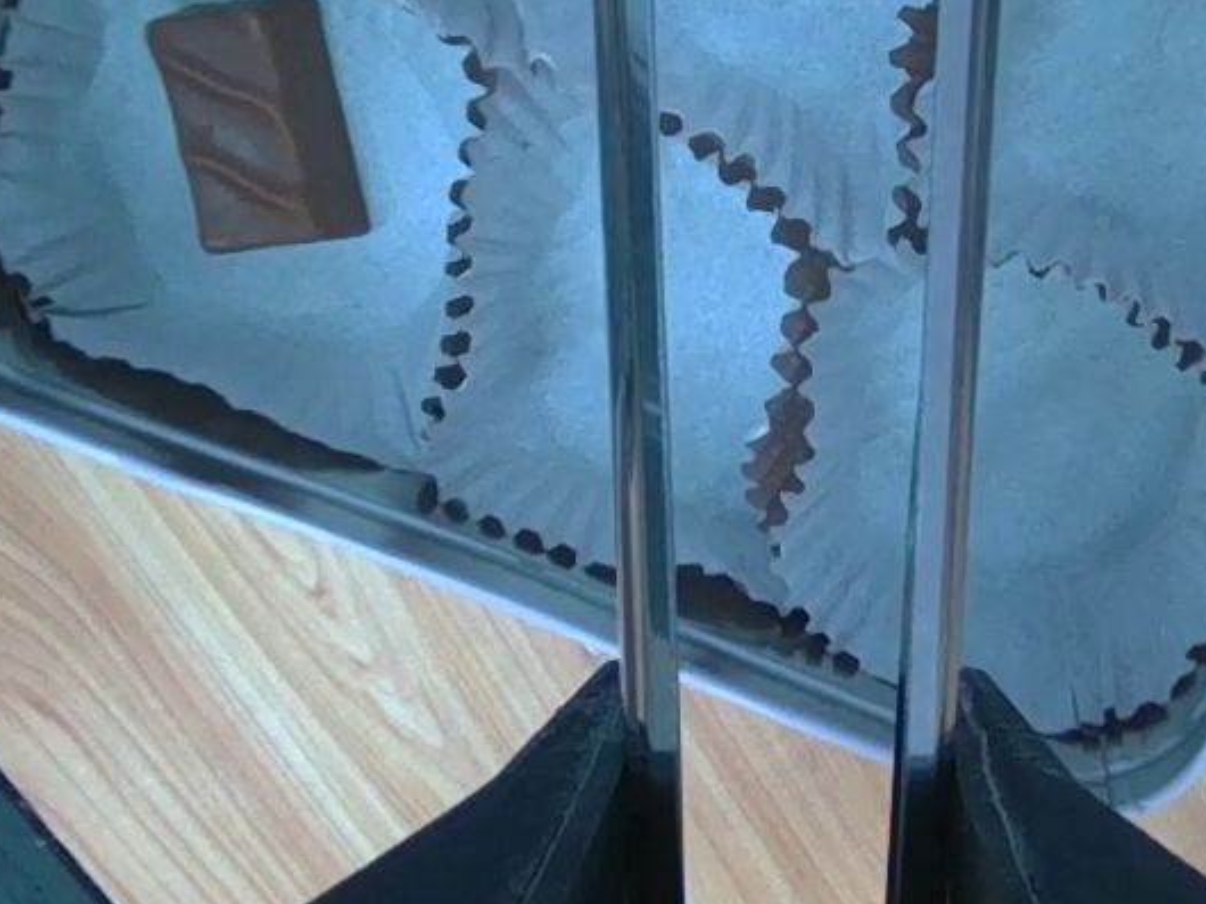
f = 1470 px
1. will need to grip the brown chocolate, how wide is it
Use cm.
2.3 cm
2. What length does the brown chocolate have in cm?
3.3 cm
